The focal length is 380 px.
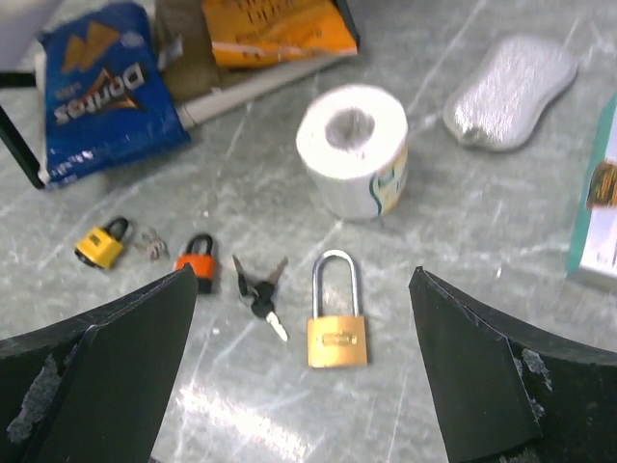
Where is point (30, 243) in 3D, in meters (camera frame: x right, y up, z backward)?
(-0.393, -0.019, -0.518)

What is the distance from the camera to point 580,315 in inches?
12.85

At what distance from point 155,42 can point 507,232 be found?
0.518 metres

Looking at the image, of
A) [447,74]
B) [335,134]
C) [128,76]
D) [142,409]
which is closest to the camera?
[142,409]

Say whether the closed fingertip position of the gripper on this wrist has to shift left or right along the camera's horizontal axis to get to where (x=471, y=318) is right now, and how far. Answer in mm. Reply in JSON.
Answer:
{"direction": "right", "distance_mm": 44}

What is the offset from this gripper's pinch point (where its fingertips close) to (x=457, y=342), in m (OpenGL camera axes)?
(0.043, -0.012, 0.049)

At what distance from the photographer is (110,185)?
51.9 centimetres

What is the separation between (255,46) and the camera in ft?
1.456

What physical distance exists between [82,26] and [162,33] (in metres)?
0.128

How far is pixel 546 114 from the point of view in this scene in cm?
39.9

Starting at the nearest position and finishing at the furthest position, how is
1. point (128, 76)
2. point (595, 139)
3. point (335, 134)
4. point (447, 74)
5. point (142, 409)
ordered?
1. point (142, 409)
2. point (335, 134)
3. point (595, 139)
4. point (447, 74)
5. point (128, 76)

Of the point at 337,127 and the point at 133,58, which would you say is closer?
the point at 337,127

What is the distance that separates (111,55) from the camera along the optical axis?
1.669 feet

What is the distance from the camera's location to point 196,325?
16.23 inches

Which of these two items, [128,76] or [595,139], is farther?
[128,76]

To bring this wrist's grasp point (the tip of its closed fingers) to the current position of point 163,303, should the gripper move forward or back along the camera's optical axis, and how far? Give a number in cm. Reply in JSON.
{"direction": "back", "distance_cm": 3.2}

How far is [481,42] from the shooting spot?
453 millimetres

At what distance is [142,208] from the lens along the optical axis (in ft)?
1.609

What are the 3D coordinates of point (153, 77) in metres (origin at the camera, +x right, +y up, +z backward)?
(-0.206, 0.193, -0.479)

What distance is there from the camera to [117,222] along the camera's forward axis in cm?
48.3

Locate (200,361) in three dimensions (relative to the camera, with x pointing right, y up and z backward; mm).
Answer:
(-121, -138, -397)

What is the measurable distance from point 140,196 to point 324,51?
0.299 metres

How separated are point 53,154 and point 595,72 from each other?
63.6 centimetres

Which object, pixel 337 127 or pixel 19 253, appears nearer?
pixel 337 127

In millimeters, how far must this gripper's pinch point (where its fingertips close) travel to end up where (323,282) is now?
249

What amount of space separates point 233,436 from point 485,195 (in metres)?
0.344

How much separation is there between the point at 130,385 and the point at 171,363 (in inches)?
1.02
